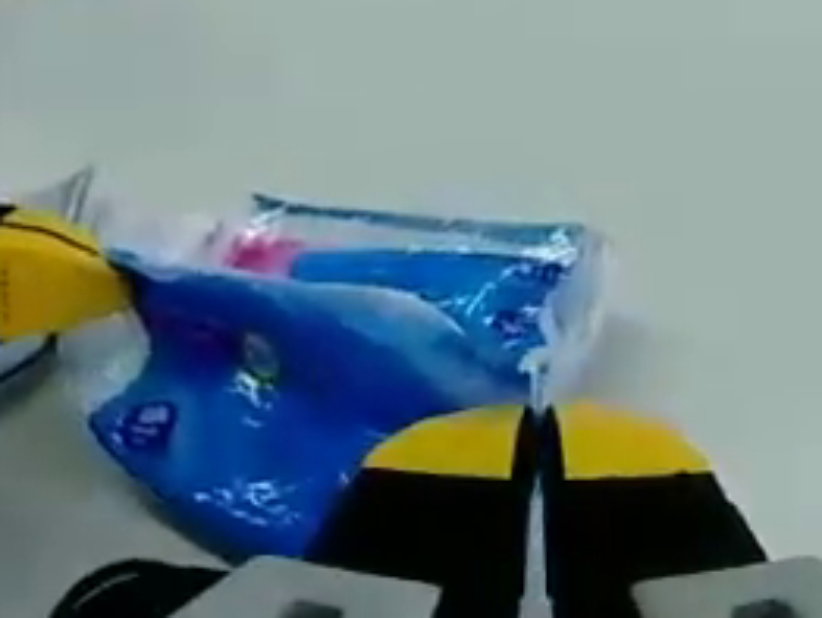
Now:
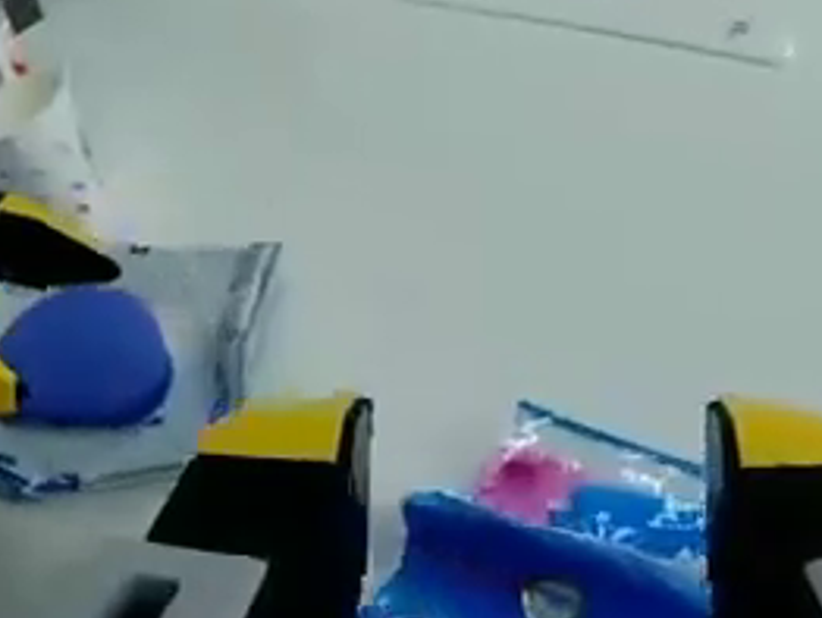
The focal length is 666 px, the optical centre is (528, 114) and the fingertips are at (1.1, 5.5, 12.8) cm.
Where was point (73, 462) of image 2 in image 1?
out of view
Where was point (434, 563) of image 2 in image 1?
[167, 336]
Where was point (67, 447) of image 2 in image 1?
out of view
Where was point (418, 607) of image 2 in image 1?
[156, 386]
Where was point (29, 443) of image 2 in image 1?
out of view
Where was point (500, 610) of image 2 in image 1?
[223, 371]
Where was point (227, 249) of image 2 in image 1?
[56, 186]
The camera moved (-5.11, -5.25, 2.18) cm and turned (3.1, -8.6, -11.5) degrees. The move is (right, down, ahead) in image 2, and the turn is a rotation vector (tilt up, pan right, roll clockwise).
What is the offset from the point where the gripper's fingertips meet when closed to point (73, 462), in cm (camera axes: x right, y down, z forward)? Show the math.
Match in image 1: out of view, so can't triangulate
Estimated depth ≈ 18.2 cm
Right of the camera ≈ -17.2 cm
Down from the camera ≈ 13.2 cm
From the fingertips = (right, down, depth) − fingertips = (-17.2, 13.2, 18.2) − (1.1, 5.5, 12.8) = (-18.3, 7.7, 5.4) cm
Between the fingers? no
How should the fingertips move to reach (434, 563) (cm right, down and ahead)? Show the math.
Match in image 1: (167, 336)
Lens distortion: too large to triangulate
Estimated depth ≈ 15.2 cm
Right of the camera ≈ -2.6 cm
Down from the camera ≈ 12.4 cm
From the fingertips = (right, down, depth) − fingertips = (-2.6, 12.4, 15.2) − (1.1, 5.5, 12.8) = (-3.7, 6.9, 2.4) cm
Between the fingers? no
